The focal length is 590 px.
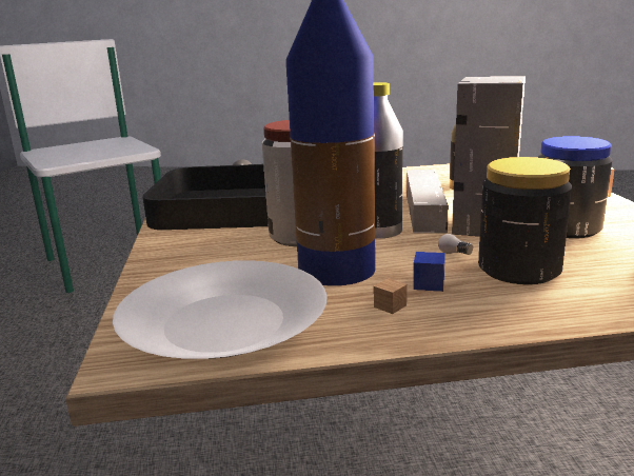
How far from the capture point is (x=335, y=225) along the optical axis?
0.61 meters

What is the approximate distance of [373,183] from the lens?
62.2cm

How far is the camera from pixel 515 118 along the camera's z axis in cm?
68.5

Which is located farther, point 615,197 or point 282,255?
point 615,197

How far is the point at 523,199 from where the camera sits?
578 mm

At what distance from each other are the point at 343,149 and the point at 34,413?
125.9 centimetres

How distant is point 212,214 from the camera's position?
32.16 inches

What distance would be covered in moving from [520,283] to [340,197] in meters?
0.21

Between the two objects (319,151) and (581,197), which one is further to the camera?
(581,197)

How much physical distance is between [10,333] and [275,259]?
4.911 ft

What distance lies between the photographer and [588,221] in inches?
28.17

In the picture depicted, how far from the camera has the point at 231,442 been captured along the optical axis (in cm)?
132.6

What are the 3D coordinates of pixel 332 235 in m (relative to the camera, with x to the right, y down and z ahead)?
(0.016, -0.003, 0.610)

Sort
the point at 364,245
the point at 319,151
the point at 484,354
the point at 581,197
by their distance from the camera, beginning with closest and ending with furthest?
the point at 484,354, the point at 319,151, the point at 364,245, the point at 581,197

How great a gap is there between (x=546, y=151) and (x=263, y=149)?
345mm

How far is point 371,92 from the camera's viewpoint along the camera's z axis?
585 mm

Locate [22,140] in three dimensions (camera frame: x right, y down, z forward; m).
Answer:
(-1.132, -0.375, 2.243)
